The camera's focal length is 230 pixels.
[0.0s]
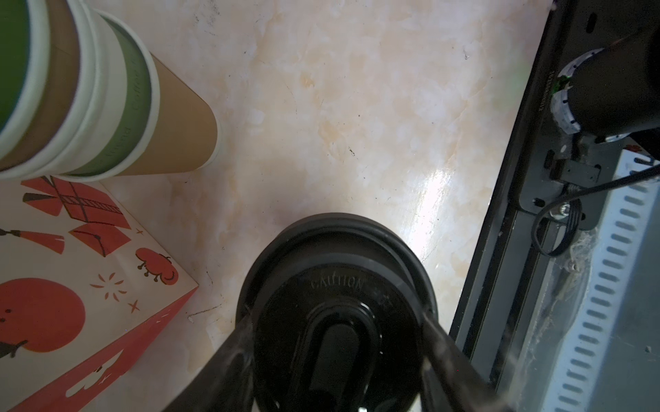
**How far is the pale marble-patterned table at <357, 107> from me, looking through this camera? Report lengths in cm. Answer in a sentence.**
From the look of it, the pale marble-patterned table at <357, 107> is 21.1 cm from the camera.

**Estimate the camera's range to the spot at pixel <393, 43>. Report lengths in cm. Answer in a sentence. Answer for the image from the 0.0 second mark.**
Seen from the camera, the spot at pixel <393, 43> lies at a depth of 20.9 cm.

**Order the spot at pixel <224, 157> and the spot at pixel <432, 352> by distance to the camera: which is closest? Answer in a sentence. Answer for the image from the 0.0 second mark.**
Comparing the spot at pixel <224, 157> and the spot at pixel <432, 352>, the smaller distance from the camera belongs to the spot at pixel <432, 352>.

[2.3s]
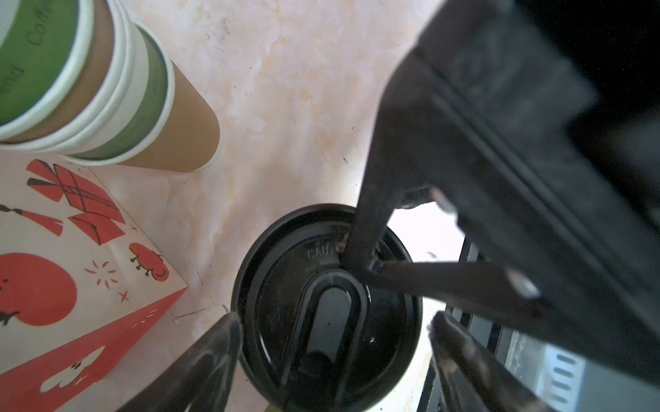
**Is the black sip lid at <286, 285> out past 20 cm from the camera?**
No

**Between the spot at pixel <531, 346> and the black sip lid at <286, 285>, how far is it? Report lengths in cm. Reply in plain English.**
Straight-line distance, the black sip lid at <286, 285> to the spot at pixel <531, 346>: 24.4 cm.

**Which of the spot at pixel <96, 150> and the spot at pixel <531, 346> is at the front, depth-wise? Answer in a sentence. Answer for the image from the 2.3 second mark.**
Of the spot at pixel <96, 150> and the spot at pixel <531, 346>, the lower depth value goes to the spot at pixel <96, 150>.

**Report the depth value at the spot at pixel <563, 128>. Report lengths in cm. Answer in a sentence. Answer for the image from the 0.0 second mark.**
The z-distance from the camera to the spot at pixel <563, 128> is 19.4 cm.

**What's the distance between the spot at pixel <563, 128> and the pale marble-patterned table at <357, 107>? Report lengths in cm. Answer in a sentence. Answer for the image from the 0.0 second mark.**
From the spot at pixel <563, 128> to the pale marble-patterned table at <357, 107> it is 17.4 cm.

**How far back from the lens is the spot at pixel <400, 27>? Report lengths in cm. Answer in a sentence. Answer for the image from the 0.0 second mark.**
The distance from the camera to the spot at pixel <400, 27> comes out to 20.8 cm.

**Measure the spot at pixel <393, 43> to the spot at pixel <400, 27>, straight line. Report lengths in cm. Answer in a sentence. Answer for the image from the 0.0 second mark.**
The Euclidean distance from the spot at pixel <393, 43> to the spot at pixel <400, 27> measures 1.5 cm.

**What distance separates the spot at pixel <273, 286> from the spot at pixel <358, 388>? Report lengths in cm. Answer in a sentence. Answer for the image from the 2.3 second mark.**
A string stretched from the spot at pixel <273, 286> to the spot at pixel <358, 388> would measure 5.7 cm.

